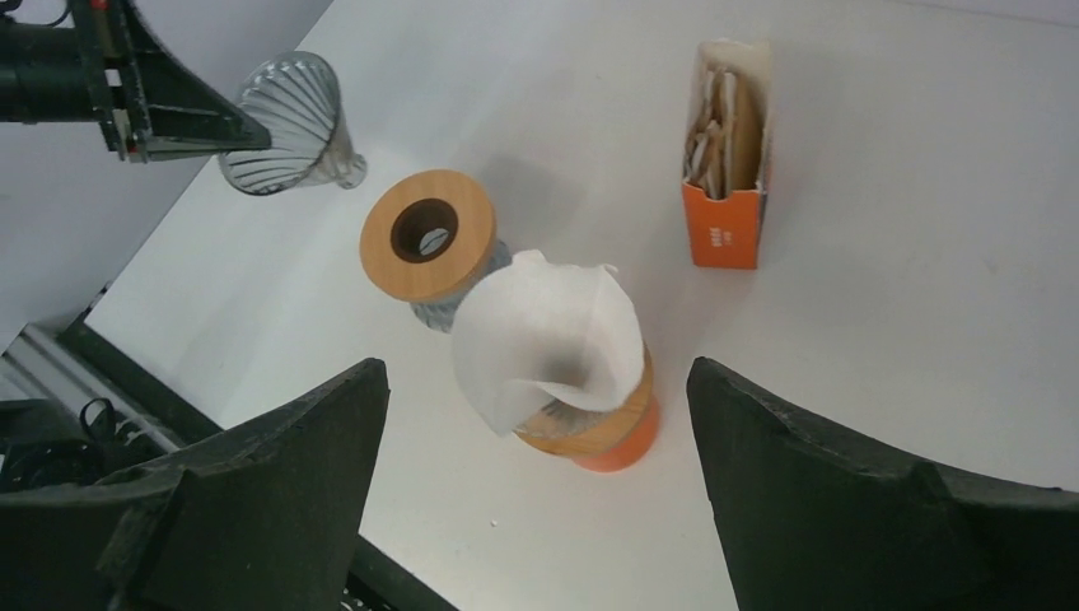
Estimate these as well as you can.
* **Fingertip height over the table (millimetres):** 328
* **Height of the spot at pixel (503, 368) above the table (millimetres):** 199
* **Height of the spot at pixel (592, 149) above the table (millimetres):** 0
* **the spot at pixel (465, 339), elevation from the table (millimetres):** 208
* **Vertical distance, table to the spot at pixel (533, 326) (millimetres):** 199
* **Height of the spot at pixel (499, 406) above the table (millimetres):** 210
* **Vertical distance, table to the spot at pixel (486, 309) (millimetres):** 206
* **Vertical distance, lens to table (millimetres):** 467
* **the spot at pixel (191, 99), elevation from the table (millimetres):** 241
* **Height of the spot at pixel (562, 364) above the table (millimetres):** 191
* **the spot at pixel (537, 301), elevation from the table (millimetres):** 203
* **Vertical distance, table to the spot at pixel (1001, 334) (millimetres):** 0
